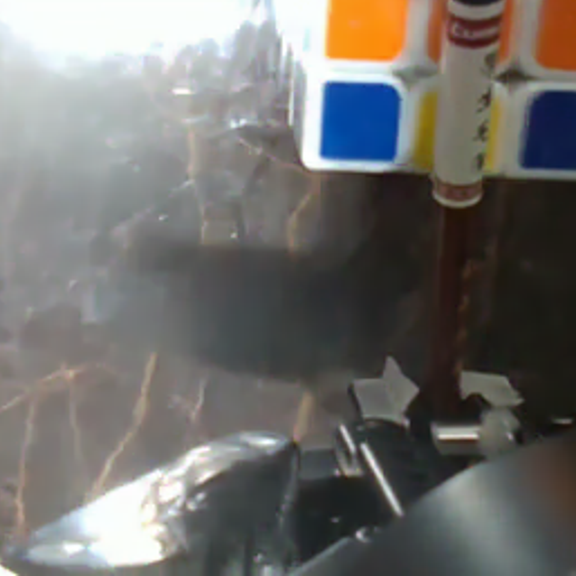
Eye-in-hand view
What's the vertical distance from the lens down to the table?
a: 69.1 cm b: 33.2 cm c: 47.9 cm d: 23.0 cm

d

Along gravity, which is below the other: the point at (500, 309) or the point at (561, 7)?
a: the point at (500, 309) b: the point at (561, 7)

a

